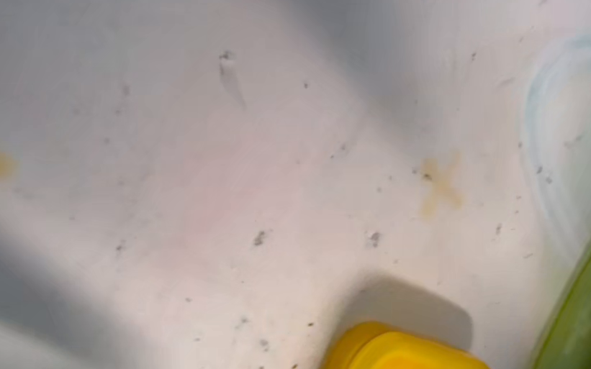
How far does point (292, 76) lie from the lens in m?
0.121

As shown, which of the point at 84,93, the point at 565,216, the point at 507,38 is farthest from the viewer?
the point at 565,216

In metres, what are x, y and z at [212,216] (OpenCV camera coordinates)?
(-0.018, 0.008, 0.117)

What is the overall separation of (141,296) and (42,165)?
0.100ft

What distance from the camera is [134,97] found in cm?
10.6

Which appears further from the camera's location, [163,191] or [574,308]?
[574,308]

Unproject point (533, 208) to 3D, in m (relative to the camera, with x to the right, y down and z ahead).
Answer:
(0.097, 0.009, 0.185)

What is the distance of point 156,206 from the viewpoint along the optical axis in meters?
0.111

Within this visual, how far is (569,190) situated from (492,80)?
7.6 cm

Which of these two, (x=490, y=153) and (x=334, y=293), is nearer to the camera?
(x=334, y=293)

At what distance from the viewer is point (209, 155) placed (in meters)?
0.114

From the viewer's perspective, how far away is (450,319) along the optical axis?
0.171m

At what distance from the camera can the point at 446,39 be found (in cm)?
14.3

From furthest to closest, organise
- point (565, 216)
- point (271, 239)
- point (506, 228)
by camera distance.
1. point (565, 216)
2. point (506, 228)
3. point (271, 239)

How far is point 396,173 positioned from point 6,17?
0.091 meters

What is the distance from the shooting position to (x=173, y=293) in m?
0.116

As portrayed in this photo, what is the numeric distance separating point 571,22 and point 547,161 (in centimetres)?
4.7

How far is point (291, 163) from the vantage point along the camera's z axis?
0.409ft

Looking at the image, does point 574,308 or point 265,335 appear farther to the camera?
point 574,308

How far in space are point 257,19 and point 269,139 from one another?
0.024 meters

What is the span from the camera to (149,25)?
0.105m

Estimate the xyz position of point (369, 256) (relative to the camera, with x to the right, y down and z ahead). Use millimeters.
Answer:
(22, 21, 144)

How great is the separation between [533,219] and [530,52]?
62mm
